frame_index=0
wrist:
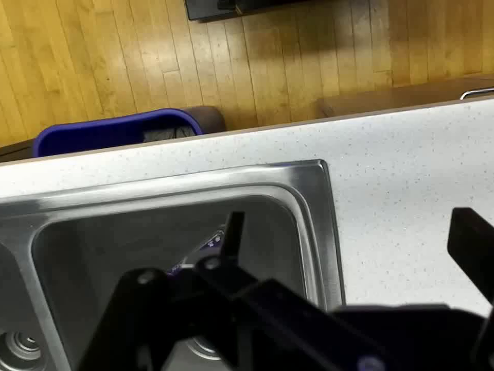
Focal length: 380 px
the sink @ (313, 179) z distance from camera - 44.8 centimetres
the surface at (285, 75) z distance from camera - 127.4 centimetres
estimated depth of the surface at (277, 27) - 123.0 centimetres
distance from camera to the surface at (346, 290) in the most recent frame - 49.0 centimetres
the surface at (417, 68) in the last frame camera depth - 121.8 centimetres
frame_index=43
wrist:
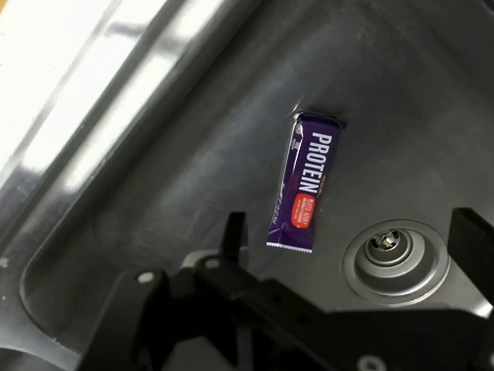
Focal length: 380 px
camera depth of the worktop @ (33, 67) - 20.7 centimetres
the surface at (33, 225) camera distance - 25.2 centimetres
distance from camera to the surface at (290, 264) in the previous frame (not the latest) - 57.8 centimetres
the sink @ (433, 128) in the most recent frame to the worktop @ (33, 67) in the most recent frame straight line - 30.8 centimetres
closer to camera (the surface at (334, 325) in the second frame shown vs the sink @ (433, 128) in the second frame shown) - the surface at (334, 325) in the second frame shown
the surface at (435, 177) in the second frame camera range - 34.9 centimetres
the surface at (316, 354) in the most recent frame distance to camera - 7.2 centimetres
